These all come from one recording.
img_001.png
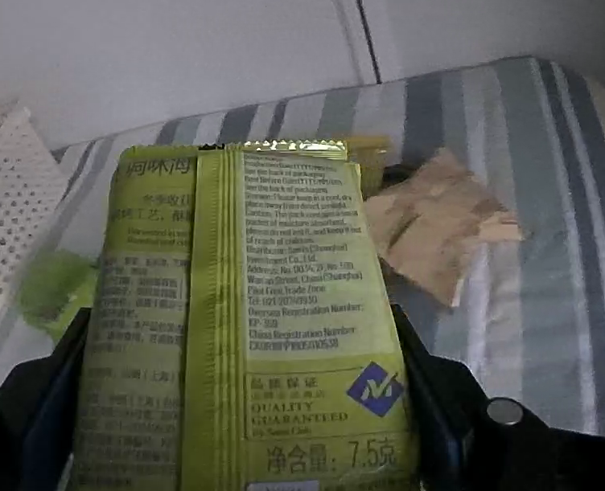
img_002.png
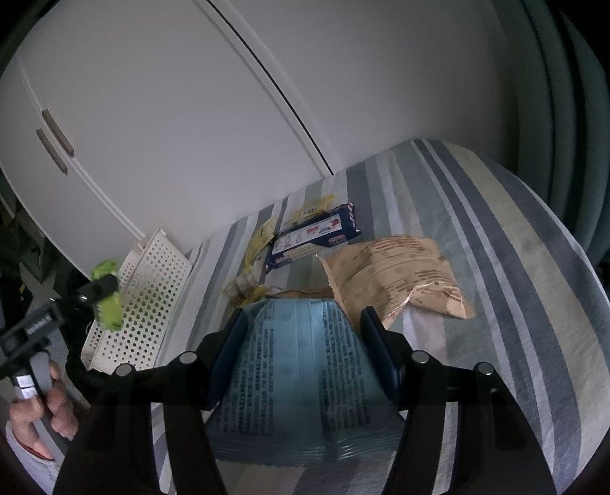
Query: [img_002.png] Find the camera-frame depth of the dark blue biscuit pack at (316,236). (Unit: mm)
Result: It's roughly 242 millimeters from the lens.
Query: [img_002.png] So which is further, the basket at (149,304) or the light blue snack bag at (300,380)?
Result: The basket sits farther back.
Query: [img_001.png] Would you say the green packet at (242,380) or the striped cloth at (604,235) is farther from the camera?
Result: The striped cloth is the more distant one.
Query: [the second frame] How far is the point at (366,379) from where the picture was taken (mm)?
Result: Roughly 78 millimeters from the viewpoint.
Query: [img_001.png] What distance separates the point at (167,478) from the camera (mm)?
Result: I'd say 74 millimeters.
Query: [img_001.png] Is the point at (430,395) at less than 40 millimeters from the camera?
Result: No
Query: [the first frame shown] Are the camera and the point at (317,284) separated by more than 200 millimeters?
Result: No
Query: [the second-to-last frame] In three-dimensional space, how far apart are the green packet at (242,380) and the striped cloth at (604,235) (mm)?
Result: That's roughly 256 millimeters.
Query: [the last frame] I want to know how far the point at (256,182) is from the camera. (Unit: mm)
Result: Close to 343 millimeters.
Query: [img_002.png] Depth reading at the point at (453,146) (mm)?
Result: Maybe 236 millimeters.
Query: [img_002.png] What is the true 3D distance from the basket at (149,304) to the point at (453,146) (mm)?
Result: Close to 496 millimeters.
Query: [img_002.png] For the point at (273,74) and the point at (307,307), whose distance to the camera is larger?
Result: My answer is the point at (273,74).
